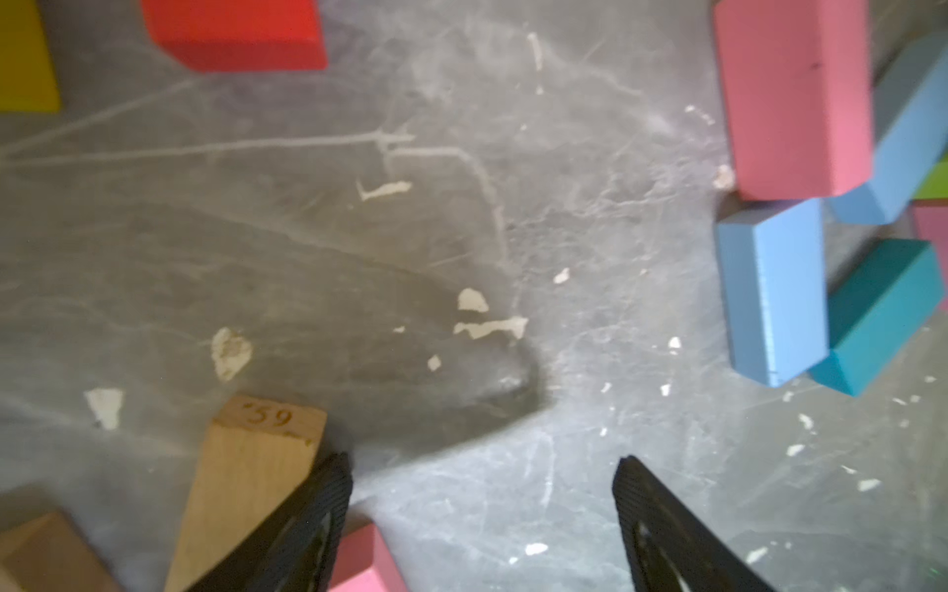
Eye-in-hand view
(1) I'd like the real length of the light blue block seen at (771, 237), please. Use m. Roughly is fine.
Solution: 0.06 m.
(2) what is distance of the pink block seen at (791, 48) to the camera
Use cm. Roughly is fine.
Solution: 9 cm.
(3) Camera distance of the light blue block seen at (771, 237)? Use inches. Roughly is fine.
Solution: 4 in.
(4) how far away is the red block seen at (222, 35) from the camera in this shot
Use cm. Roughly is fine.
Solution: 6 cm.
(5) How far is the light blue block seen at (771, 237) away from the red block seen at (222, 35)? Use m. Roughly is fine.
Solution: 0.16 m.
